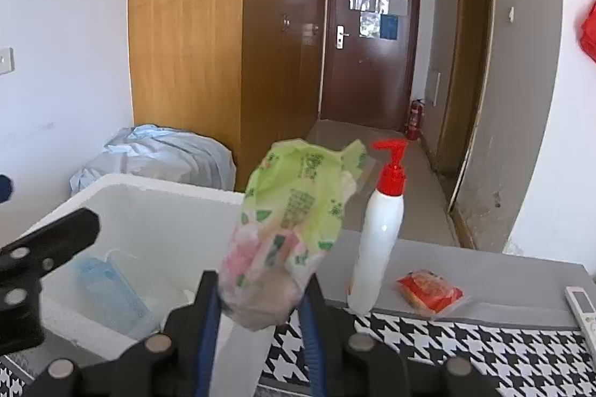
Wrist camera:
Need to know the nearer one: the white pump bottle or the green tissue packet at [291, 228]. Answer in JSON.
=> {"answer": "green tissue packet"}
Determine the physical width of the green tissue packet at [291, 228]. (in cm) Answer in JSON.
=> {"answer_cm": 3.5}
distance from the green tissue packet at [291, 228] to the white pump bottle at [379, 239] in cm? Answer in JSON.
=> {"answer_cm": 22.0}
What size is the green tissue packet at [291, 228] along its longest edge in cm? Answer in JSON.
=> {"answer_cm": 7.3}
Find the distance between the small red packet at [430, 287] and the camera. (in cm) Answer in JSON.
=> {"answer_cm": 35.1}
